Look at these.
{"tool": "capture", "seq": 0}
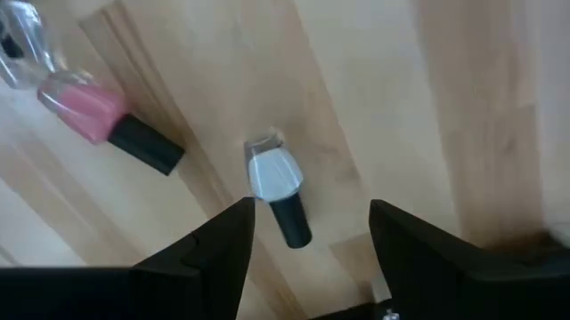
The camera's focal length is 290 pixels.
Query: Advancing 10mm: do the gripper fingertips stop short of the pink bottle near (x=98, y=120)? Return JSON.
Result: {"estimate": true}
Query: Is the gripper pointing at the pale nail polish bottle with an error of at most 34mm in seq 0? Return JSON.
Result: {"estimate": true}
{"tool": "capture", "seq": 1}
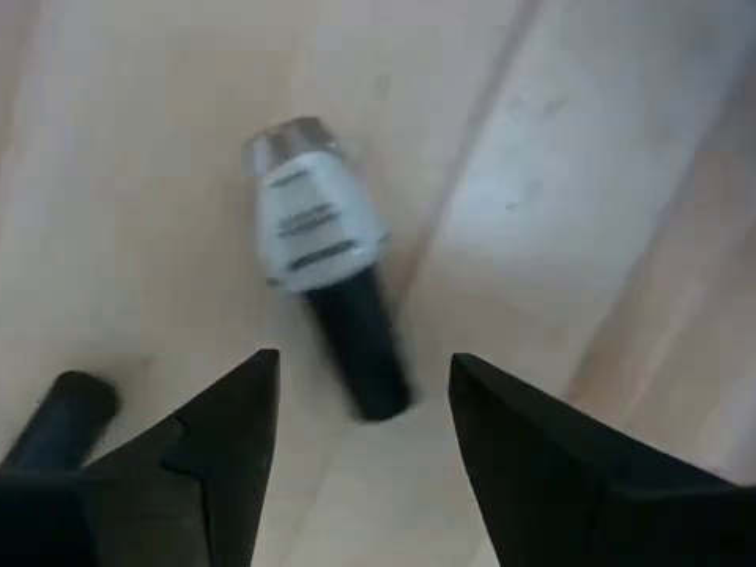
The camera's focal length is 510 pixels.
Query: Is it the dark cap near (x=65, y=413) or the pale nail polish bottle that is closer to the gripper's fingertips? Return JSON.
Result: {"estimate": "pale nail polish bottle"}
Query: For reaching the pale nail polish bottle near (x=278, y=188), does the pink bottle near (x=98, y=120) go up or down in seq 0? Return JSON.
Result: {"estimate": "down"}
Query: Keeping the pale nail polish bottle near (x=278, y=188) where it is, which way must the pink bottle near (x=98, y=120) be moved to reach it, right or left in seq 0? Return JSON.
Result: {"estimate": "right"}
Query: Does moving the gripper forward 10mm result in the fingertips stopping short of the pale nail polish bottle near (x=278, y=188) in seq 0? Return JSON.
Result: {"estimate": true}
